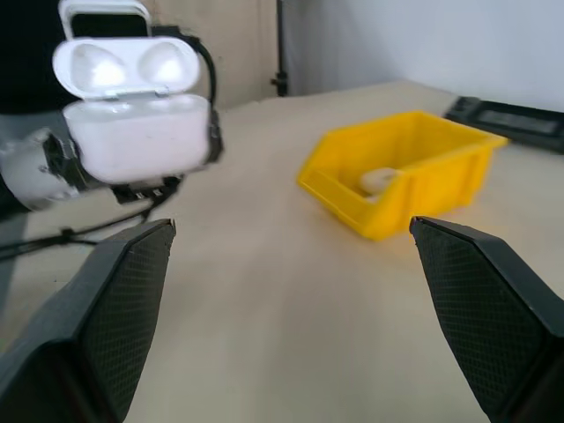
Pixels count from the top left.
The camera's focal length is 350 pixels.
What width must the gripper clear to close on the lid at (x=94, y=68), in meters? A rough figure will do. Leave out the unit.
0.02

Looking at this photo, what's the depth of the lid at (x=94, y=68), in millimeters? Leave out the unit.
130

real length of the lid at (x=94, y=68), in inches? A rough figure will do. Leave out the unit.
2

